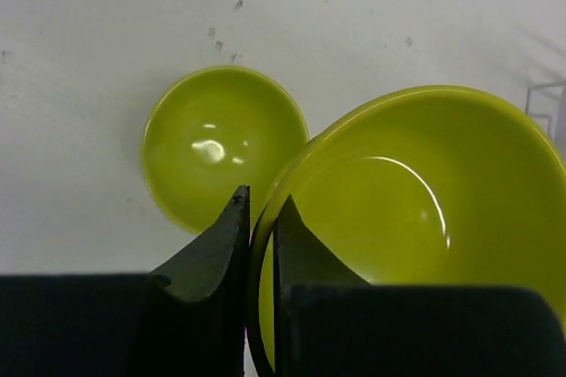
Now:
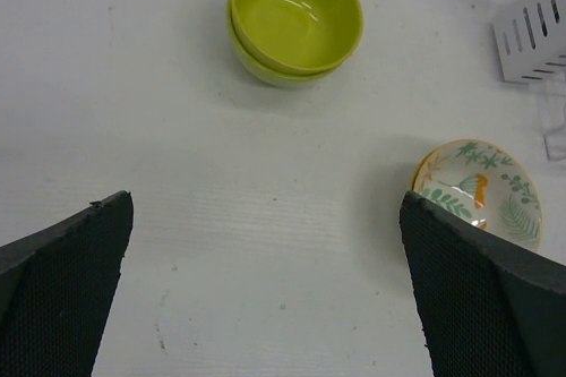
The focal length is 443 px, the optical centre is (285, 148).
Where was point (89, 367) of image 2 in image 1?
on the gripper
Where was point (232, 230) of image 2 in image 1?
hidden
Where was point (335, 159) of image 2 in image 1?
hidden
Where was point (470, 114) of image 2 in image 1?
hidden
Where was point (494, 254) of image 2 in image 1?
on the gripper
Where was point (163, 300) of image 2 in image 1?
out of view
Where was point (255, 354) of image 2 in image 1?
out of view
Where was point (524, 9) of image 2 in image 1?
hidden
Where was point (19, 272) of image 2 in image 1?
on the gripper
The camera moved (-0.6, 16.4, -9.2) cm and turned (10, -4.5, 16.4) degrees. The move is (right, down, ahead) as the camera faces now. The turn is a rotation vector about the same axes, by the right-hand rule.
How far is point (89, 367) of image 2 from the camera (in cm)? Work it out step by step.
Same point in image 1: it moves with the camera, so can't triangulate
Estimated depth ≈ 11.8 cm
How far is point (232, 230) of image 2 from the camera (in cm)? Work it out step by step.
Same point in image 1: hidden, so can't triangulate
Estimated depth ≈ 36.5 cm
